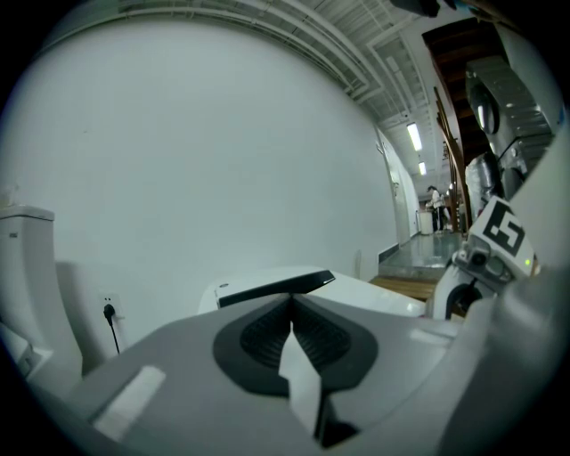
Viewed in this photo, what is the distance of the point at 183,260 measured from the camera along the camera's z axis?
1.139ft

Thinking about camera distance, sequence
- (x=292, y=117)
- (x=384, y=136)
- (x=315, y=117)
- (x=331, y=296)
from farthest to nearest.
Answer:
(x=384, y=136) → (x=315, y=117) → (x=292, y=117) → (x=331, y=296)

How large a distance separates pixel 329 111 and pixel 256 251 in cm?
127.9

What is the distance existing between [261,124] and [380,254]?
1.41 metres

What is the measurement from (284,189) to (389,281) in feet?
3.67

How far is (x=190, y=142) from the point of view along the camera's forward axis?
0.37 meters

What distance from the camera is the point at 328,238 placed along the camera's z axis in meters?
0.71

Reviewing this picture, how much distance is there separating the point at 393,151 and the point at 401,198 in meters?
1.23

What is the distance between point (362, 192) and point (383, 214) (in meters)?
0.51

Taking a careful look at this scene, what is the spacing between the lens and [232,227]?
443 mm

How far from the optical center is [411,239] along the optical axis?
2.24 meters

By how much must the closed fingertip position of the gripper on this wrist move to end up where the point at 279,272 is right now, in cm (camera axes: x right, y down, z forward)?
(-3.4, 8.4, 28.1)

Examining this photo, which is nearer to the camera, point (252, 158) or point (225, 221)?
point (225, 221)

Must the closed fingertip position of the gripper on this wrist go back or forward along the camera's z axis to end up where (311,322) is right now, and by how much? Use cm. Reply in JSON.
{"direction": "back", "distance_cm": 3.2}

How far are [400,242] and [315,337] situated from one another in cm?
230.8

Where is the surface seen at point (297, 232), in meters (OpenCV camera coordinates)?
(0.040, 0.021, 0.595)

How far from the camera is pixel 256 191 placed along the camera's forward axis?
50.5cm

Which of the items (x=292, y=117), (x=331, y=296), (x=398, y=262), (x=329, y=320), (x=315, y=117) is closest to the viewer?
(x=329, y=320)

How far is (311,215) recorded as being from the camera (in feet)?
2.15

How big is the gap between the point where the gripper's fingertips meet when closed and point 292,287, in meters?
0.20

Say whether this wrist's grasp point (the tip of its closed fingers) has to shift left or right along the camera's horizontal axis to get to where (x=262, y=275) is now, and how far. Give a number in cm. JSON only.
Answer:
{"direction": "left", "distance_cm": 8.0}

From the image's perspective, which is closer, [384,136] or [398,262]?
[398,262]

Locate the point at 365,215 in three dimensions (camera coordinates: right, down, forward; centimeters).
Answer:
(63.3, -10.0, 100.8)

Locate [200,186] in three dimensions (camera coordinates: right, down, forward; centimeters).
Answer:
(-29.1, -13.6, 39.3)

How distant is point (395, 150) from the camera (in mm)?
2615

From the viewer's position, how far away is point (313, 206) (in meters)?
0.67
